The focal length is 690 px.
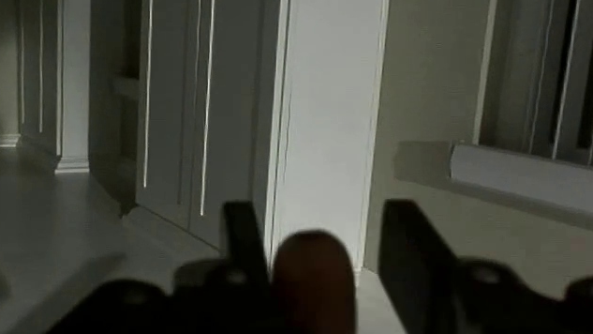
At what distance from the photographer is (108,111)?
2891 millimetres

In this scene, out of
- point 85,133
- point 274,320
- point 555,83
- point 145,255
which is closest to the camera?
point 274,320

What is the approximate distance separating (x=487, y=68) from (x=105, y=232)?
1.182 m

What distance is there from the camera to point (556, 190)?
136.6cm

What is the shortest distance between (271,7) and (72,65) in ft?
4.743

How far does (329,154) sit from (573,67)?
0.565 metres

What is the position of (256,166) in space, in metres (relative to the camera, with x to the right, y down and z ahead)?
(-0.100, -0.001, 1.677)

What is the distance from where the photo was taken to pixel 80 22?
2768mm

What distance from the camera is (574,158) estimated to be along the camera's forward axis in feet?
4.548

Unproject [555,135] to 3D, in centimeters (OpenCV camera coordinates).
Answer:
(49.0, -5.9, 140.5)

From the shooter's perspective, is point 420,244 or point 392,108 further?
point 392,108

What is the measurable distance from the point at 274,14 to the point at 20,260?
898 mm

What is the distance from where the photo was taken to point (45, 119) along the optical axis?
9.481 ft

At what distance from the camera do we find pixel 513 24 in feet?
4.820

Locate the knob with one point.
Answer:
(315, 277)

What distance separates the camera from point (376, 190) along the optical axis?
1.759 m

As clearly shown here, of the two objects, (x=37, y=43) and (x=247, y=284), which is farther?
(x=37, y=43)

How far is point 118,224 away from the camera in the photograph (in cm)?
214.1
